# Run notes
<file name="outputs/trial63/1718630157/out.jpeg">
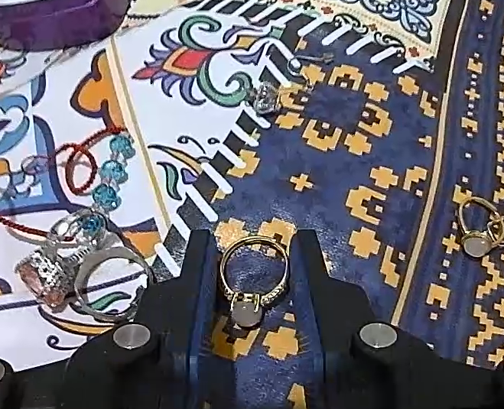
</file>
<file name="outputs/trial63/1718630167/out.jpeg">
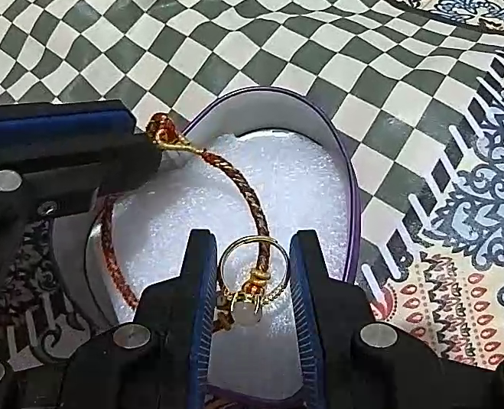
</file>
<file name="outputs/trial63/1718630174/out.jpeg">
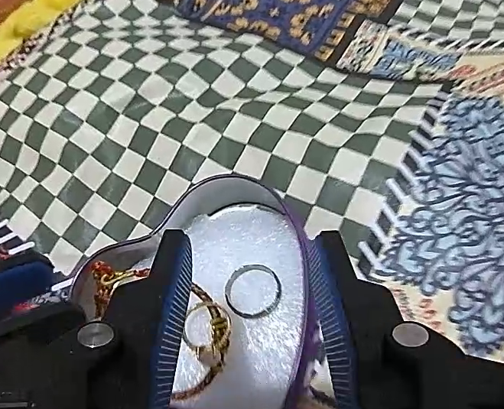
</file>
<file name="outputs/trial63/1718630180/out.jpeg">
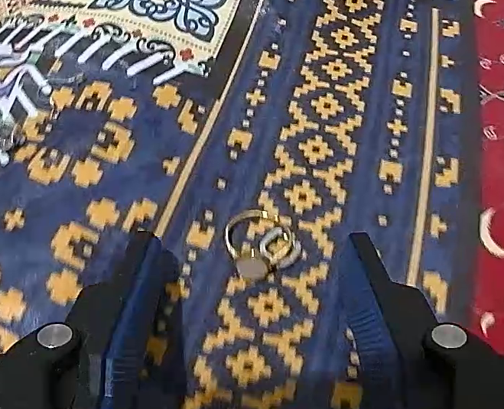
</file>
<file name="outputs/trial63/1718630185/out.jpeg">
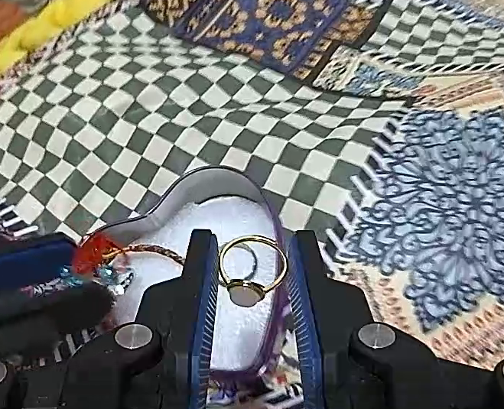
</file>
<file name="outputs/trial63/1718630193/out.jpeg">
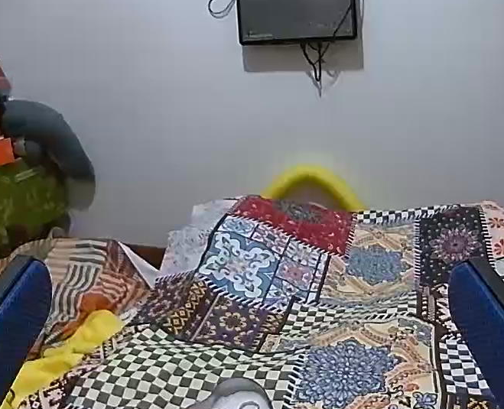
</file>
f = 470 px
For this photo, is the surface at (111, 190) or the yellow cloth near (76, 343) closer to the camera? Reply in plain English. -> The yellow cloth near (76, 343).
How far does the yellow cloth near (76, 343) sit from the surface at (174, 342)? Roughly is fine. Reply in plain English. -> Approximately 171 mm.
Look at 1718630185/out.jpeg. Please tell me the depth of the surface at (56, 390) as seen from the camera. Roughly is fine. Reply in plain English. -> It's about 74 mm away.
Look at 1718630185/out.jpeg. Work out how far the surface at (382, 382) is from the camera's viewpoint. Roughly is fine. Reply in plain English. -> It's 77 mm away.
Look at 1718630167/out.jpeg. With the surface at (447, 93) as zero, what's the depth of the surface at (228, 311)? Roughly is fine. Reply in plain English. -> Approximately -31 mm.
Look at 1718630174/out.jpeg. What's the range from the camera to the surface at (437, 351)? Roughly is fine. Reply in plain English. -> It's 77 mm away.
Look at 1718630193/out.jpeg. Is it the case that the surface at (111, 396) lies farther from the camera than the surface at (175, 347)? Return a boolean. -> false
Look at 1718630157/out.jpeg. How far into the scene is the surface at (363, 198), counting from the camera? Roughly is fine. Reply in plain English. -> Approximately 140 mm.
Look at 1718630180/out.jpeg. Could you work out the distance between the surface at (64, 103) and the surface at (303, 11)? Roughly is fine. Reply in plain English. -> Estimated: 97 mm.
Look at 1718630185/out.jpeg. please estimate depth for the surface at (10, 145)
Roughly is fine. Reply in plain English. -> Somewhere near 277 mm.
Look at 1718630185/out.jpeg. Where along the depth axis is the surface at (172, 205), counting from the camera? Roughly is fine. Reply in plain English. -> Looks like 228 mm.
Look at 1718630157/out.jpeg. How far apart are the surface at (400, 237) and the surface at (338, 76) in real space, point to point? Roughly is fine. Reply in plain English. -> About 67 mm.
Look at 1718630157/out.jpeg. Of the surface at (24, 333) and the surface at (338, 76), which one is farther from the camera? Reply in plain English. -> The surface at (338, 76) is further away.
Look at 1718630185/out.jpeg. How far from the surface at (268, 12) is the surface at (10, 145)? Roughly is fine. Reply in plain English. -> Estimated: 228 mm.
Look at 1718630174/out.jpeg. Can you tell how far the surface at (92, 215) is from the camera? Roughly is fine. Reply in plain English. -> It's roughly 233 mm from the lens.
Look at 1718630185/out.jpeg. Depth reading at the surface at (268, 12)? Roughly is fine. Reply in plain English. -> The surface at (268, 12) sits about 365 mm away.
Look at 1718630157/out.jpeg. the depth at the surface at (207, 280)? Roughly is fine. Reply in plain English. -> 104 mm, roughly.
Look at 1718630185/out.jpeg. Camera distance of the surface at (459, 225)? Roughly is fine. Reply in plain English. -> The depth is 218 mm.
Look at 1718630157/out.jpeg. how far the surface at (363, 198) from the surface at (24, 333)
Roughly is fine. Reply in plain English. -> 105 mm
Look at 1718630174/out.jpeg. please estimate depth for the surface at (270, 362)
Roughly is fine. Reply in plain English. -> It's about 166 mm away.
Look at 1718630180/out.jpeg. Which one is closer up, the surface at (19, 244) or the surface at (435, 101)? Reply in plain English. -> Should be the surface at (19, 244).
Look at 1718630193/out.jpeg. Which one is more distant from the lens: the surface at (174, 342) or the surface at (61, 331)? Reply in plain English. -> The surface at (61, 331).
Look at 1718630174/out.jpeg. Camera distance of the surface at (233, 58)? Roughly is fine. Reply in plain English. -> Roughly 268 mm.
